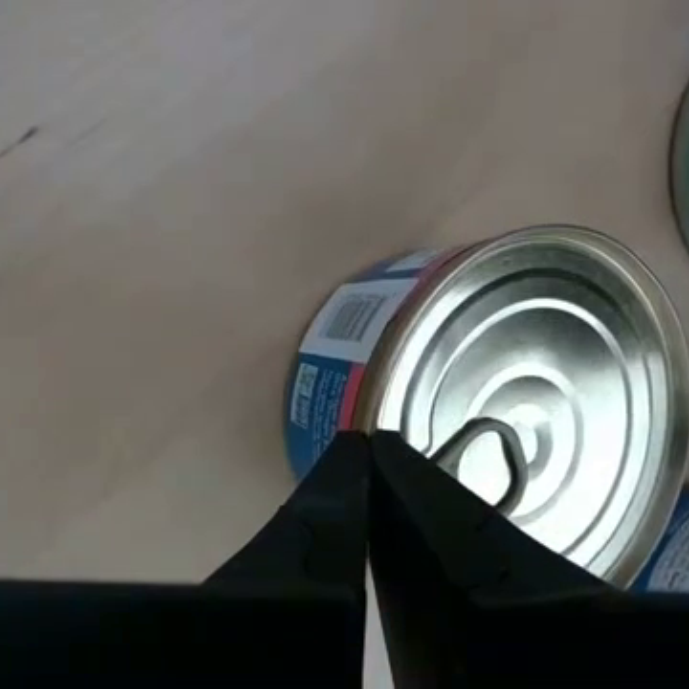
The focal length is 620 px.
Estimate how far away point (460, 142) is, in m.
0.152
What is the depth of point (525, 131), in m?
0.160
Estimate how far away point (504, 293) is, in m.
0.111
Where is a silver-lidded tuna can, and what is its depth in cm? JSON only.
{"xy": [515, 328], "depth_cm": 11.3}
